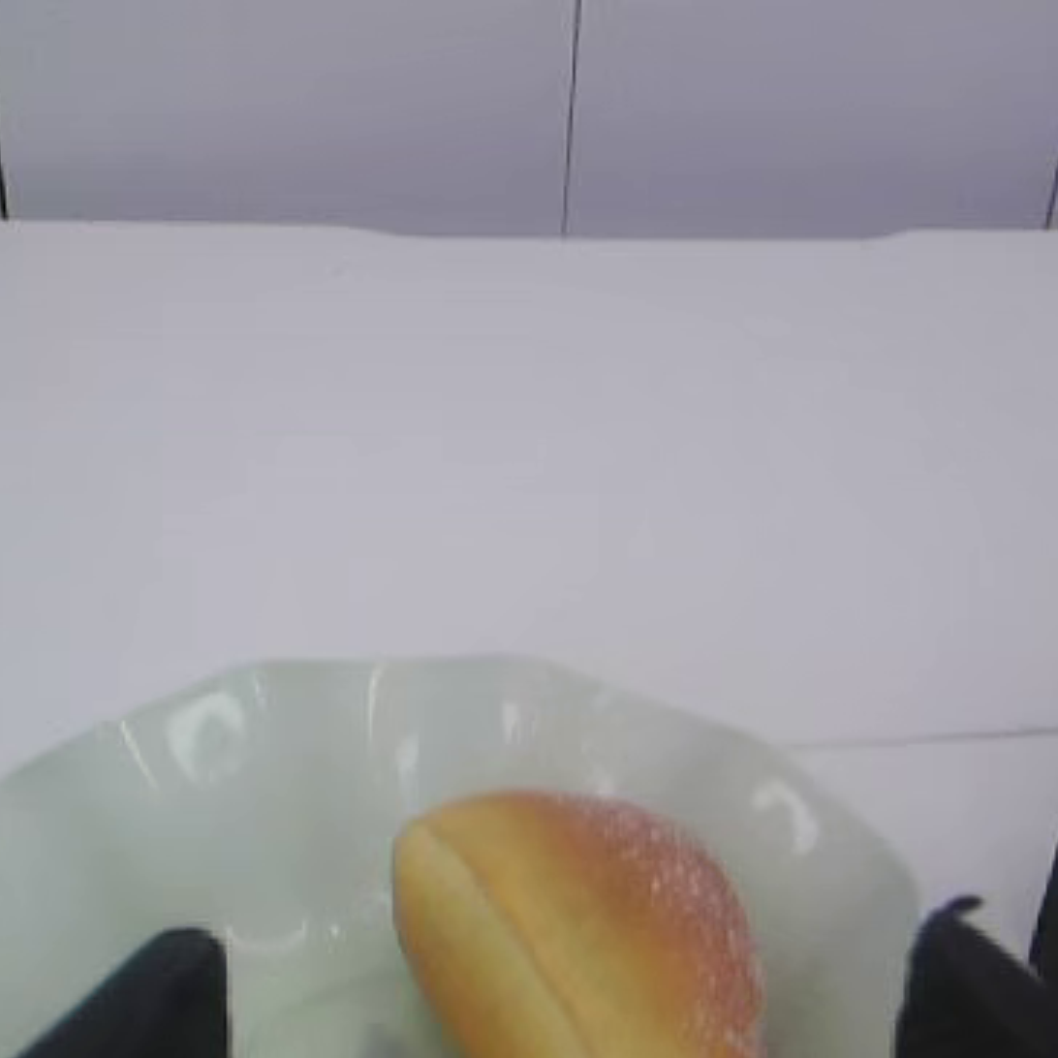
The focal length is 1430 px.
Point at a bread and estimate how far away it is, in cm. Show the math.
Location: (576, 943)
Endpoints: (395, 903), (759, 1015)
Apparent size = sqrt((759 - 395)^2 + (1015 - 903)^2) = 381 px
Actual size: about 8.4 cm
Distance = focal length * actual size / apparent size = 1430 * 8.4 / 381 = 31.5 cm
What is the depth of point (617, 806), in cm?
32.0
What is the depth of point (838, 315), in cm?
86.9
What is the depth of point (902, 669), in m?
0.506
